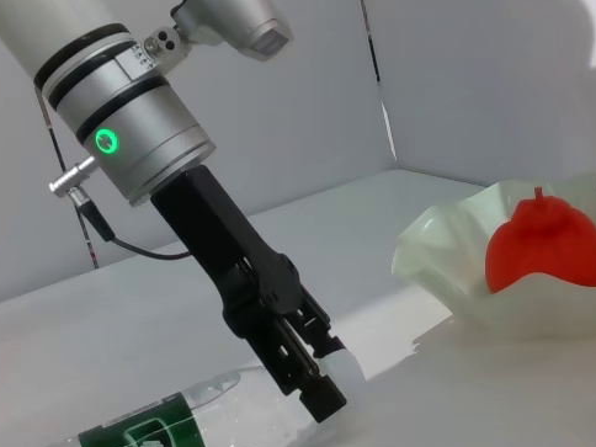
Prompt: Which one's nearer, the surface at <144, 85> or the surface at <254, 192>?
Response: The closer one is the surface at <144, 85>.

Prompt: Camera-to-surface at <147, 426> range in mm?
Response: I'd estimate 385 mm.

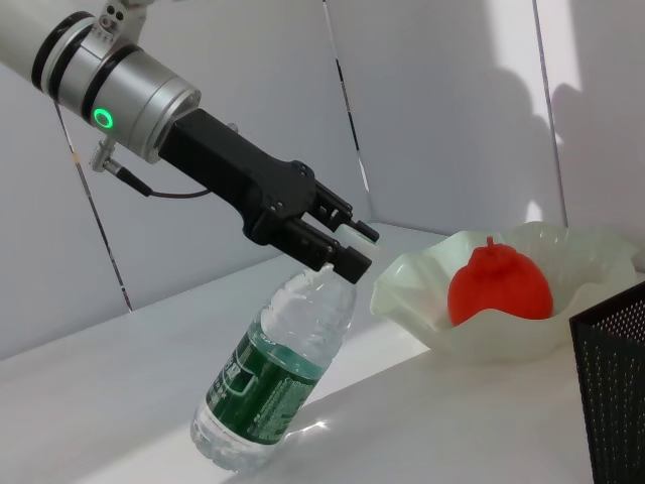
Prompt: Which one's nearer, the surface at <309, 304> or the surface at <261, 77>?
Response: The closer one is the surface at <309, 304>.

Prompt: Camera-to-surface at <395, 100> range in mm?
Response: I'd estimate 825 mm.

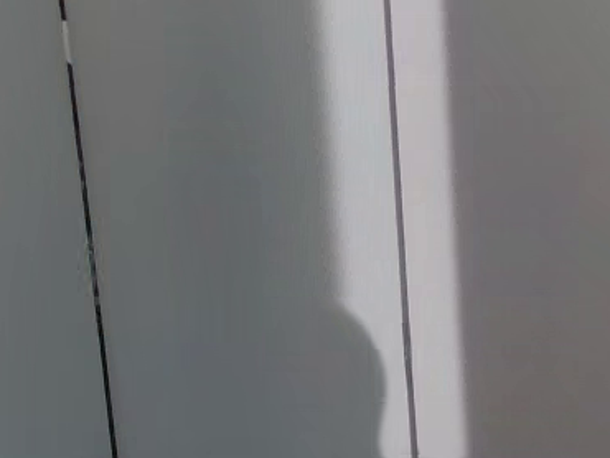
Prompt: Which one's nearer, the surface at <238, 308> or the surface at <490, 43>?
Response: The closer one is the surface at <490, 43>.

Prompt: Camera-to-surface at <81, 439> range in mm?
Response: I'd estimate 870 mm.

